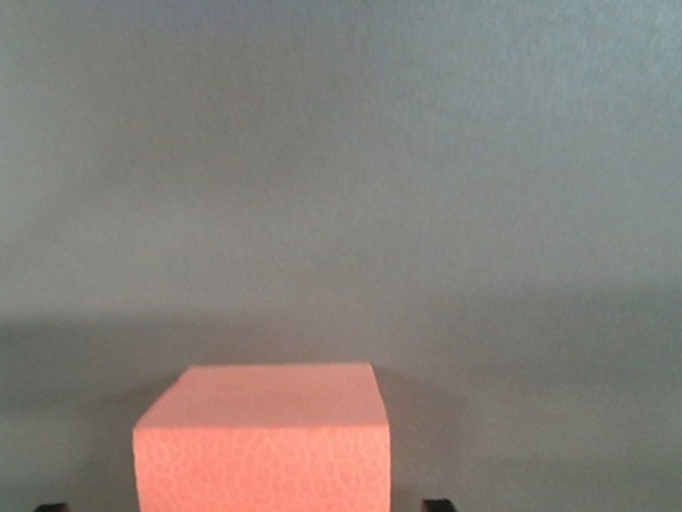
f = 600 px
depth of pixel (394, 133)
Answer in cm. ~18.6 centimetres
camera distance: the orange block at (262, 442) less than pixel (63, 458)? yes
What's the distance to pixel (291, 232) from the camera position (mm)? ~189 millimetres
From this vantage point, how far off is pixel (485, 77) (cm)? ~18.5 centimetres
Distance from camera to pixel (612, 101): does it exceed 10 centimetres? yes
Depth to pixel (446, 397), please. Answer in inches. ~7.8 inches
